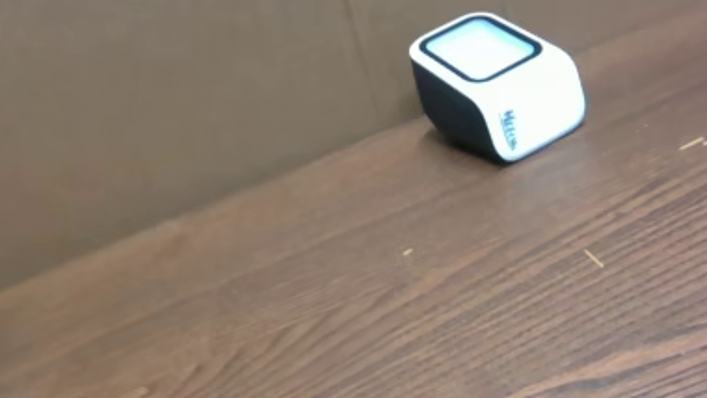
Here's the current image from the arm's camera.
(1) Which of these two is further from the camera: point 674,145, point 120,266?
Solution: point 120,266
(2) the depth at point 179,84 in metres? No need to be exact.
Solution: 0.59
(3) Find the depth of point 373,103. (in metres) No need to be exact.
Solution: 0.64
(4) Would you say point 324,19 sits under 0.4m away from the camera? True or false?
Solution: False.
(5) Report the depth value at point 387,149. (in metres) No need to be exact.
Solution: 0.60
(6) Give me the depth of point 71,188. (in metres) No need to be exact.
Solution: 0.61
